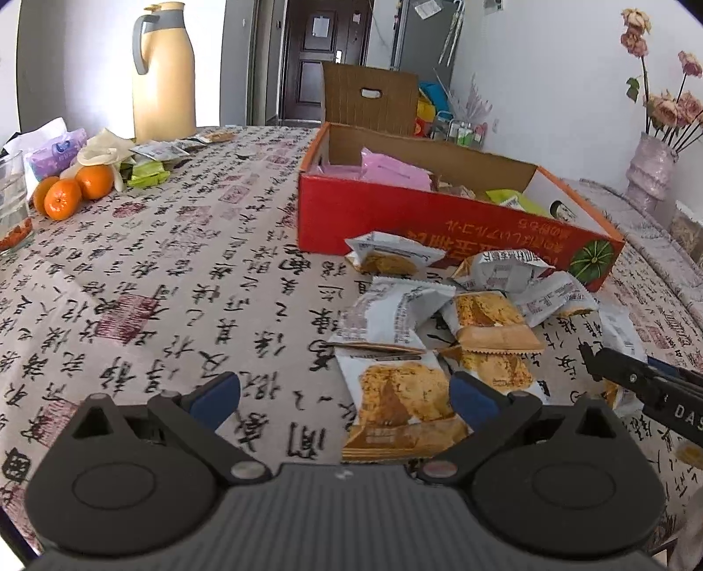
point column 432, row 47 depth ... 228.5 cm
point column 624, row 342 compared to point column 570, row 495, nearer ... Point column 570, row 495
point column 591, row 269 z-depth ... 26.6 cm
